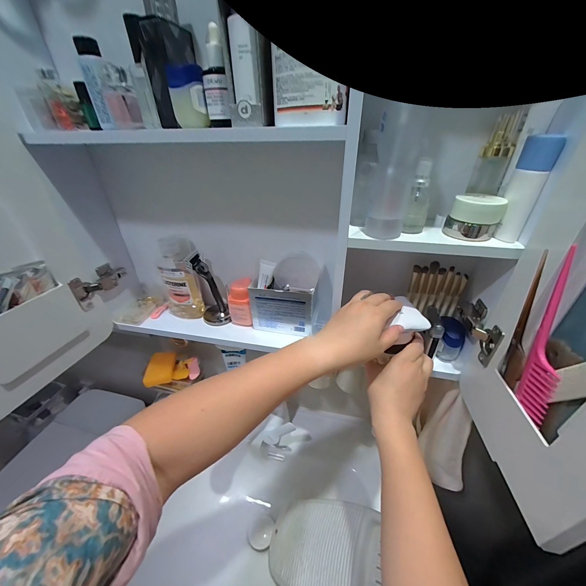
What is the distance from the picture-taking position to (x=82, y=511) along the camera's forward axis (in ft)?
0.59

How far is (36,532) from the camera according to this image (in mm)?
162

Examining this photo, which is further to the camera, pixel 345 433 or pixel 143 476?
pixel 345 433

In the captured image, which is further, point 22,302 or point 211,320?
point 211,320

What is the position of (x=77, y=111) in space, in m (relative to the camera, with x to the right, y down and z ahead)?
(-0.338, -0.285, 0.396)

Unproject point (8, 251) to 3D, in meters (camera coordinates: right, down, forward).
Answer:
(-0.496, -0.072, 0.439)

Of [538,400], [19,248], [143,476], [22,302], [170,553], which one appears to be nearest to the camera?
[143,476]

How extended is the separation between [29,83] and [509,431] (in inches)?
30.51

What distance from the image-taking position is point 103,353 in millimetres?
1313

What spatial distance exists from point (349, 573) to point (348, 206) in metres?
0.62

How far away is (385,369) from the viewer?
36.4 cm

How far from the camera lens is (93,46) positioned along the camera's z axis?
33.5cm

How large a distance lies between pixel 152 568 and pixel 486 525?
0.89 m

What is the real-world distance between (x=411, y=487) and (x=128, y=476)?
0.941 feet

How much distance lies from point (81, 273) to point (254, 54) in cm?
45.2

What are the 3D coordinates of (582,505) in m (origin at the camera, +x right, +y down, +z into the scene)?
(0.240, 0.176, 0.209)

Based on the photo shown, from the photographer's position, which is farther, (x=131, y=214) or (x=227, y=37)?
(x=131, y=214)

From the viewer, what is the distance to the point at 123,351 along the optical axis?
4.521ft

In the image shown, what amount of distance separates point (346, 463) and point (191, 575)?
0.40m

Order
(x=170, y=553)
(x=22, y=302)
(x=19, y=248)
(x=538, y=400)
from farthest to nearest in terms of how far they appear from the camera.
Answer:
(x=170, y=553) > (x=19, y=248) > (x=22, y=302) > (x=538, y=400)

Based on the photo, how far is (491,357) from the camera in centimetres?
33.0

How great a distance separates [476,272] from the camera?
1.302ft

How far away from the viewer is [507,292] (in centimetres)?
31.0
